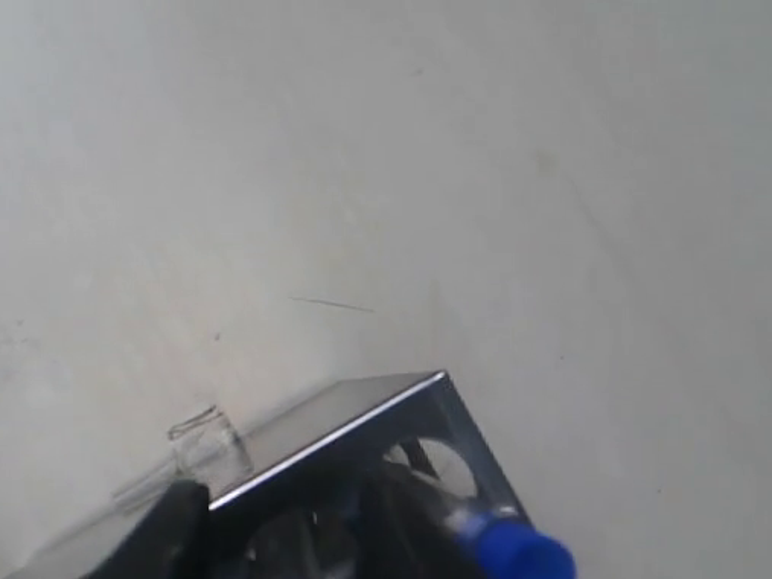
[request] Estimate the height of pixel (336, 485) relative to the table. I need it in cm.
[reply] approx. 8.6 centimetres
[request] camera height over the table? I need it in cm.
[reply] approx. 22.2 centimetres
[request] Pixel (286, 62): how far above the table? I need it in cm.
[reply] approx. 0.0 centimetres
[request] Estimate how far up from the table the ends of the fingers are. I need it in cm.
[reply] approx. 10.0 centimetres
